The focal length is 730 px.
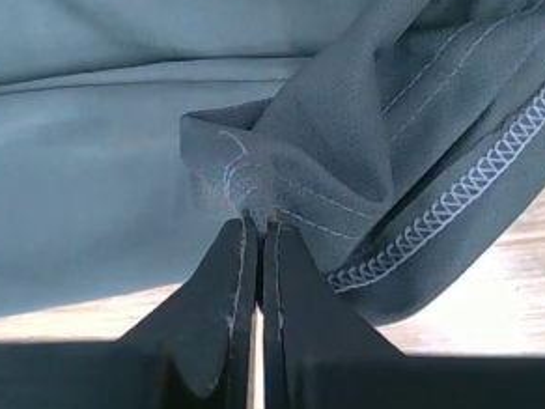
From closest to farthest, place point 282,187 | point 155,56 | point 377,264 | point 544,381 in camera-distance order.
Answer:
point 544,381
point 282,187
point 377,264
point 155,56

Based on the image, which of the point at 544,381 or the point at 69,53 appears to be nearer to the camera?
the point at 544,381

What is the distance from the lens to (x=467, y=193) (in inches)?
8.36

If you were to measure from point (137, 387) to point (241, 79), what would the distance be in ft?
0.754

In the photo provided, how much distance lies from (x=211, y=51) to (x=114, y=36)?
39 mm

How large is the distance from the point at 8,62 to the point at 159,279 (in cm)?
10.5

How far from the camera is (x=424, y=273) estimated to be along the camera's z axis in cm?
22.0

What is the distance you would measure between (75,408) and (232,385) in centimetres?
3.9

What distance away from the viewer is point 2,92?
0.291m

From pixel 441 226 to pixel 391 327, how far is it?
58 mm

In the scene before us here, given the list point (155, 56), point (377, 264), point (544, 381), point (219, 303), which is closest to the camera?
point (544, 381)

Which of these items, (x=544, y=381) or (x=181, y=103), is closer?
(x=544, y=381)

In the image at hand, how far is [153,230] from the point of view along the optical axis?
28.9cm

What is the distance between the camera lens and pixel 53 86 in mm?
284

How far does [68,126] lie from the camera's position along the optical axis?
0.285m

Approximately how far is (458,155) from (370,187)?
3.7 cm

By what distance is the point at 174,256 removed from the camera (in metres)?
0.289

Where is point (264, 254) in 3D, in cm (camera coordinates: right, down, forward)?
(-0.1, 0.8, 12.2)

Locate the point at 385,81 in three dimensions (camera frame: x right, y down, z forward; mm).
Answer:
(34, -38, 221)

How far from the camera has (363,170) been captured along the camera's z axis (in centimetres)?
19.1

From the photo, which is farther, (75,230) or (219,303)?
(75,230)

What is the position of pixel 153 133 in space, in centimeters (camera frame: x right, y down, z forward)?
(-4.5, -2.7, 27.6)

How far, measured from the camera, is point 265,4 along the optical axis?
249 millimetres
